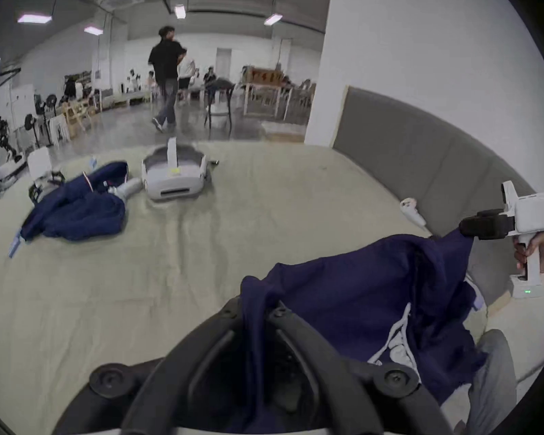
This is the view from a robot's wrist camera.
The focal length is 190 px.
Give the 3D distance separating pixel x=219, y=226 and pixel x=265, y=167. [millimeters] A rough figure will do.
It comes to 353 mm.
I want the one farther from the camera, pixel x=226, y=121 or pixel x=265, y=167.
The farther one is pixel x=226, y=121.
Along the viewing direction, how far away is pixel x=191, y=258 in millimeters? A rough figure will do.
346 mm.
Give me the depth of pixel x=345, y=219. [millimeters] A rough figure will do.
The depth is 536 mm.
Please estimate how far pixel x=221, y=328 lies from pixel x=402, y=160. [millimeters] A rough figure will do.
That's roughly 870 mm.
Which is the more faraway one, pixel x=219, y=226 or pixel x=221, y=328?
Pixel x=219, y=226 lies farther out.
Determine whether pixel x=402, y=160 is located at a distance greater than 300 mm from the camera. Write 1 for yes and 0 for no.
1
